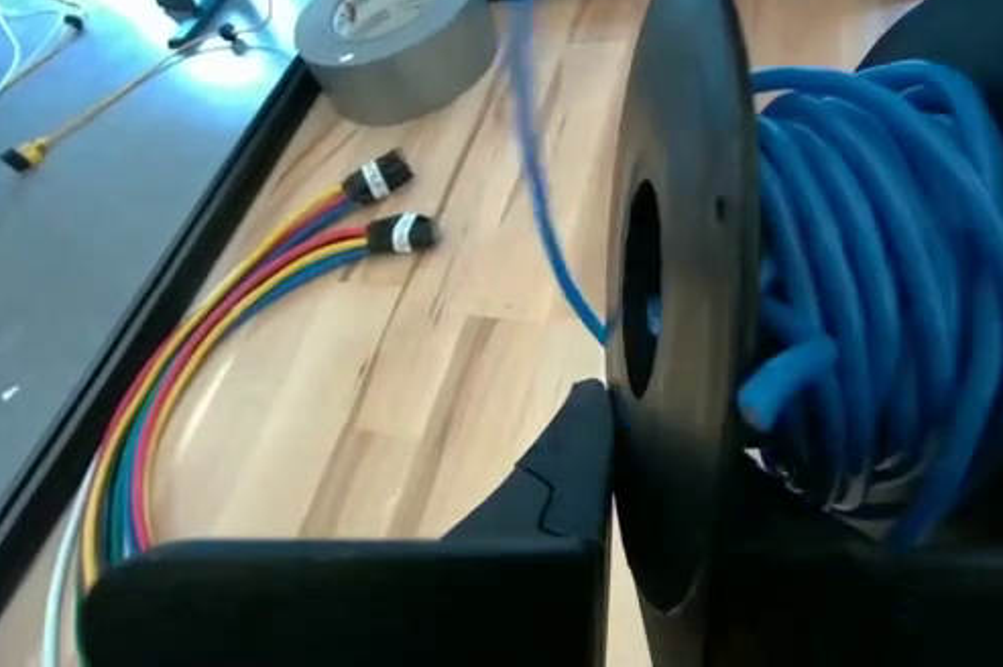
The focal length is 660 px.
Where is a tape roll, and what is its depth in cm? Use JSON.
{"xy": [395, 39], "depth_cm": 42.0}
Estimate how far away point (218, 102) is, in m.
2.142
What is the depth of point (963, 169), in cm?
6.9
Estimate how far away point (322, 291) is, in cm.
38.0
